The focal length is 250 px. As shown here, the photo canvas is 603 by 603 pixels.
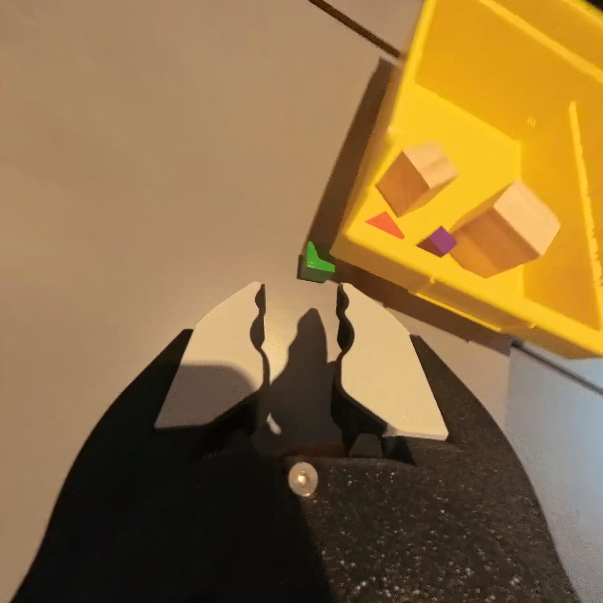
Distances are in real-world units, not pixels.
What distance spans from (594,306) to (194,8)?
0.426 m

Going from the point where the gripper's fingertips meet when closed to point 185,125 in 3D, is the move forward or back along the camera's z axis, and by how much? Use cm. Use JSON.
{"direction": "forward", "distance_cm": 5.7}

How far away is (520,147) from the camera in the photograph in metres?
0.311

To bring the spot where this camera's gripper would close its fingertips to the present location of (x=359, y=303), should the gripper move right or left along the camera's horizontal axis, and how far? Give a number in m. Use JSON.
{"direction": "right", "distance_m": 0.025}

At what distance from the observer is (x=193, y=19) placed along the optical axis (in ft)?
0.778

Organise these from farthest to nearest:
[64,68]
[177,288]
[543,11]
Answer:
[543,11]
[64,68]
[177,288]

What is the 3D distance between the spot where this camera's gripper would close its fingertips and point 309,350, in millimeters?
53

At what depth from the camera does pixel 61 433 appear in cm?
12.7

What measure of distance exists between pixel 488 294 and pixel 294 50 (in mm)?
302

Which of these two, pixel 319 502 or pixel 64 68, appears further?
pixel 64 68

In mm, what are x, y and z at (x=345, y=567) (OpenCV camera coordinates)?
(7, 41, 39)

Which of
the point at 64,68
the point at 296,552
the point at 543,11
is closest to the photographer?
the point at 296,552

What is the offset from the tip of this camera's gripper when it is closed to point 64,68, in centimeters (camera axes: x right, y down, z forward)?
(-17.5, -16.1, 4.4)

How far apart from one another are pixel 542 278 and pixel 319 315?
8.18 inches

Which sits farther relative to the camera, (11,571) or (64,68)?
(64,68)

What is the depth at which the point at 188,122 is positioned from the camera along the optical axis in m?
0.202

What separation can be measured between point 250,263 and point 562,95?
1.236 ft

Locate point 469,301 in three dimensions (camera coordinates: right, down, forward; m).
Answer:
(0.108, 0.000, 0.163)

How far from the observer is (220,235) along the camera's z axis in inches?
7.11

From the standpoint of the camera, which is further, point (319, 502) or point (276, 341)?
point (276, 341)

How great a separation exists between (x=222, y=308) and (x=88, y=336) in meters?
0.098

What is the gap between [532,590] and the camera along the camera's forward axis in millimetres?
37

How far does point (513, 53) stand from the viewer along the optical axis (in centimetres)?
25.2

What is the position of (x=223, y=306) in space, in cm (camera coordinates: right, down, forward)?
(-3.2, 0.2, 10.2)

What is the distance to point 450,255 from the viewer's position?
0.227 metres

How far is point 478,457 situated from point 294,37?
38.3 centimetres

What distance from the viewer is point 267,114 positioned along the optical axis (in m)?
0.226
